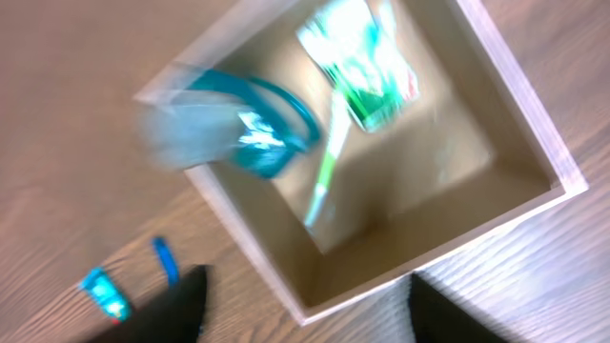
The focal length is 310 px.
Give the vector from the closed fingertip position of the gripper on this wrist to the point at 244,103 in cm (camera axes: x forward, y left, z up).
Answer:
(6.1, 3.0, 6.9)

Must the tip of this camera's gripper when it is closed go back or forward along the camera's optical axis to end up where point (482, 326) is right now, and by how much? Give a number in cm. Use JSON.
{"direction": "back", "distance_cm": 3.4}

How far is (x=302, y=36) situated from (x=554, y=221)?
272mm

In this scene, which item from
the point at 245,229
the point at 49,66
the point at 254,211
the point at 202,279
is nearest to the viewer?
the point at 202,279

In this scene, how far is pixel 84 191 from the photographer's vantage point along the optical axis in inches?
13.79

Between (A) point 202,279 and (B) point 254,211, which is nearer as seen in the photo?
(A) point 202,279

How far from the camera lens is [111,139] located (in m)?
0.331

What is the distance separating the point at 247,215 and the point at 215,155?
10.3cm

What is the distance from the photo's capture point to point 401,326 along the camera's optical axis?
1.024 feet

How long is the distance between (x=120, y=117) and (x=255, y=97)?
0.747ft

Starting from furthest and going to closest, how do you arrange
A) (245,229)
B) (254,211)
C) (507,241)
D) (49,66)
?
(49,66) > (507,241) > (254,211) > (245,229)

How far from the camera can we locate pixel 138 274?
1.178 ft

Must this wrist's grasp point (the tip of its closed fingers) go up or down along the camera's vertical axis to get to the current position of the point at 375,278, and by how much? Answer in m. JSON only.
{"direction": "down", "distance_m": 0.037}

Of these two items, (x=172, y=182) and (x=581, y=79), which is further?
(x=172, y=182)

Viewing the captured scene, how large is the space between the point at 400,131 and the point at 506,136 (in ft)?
0.278

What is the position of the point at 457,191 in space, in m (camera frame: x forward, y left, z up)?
(0.262, -0.128, -0.016)

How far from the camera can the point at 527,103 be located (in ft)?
0.538

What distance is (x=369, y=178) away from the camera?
288 millimetres

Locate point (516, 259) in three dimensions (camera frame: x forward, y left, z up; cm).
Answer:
(28.1, -19.2, -8.0)

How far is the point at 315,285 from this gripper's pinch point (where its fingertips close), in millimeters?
167

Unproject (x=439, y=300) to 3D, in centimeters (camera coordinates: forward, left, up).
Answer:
(7.4, -3.2, -3.1)

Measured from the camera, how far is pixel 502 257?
28.2 centimetres

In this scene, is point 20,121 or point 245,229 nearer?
point 245,229

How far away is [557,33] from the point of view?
0.241 meters

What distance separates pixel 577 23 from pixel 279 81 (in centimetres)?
24.1

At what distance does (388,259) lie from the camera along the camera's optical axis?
222mm

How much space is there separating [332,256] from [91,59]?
31.6 cm
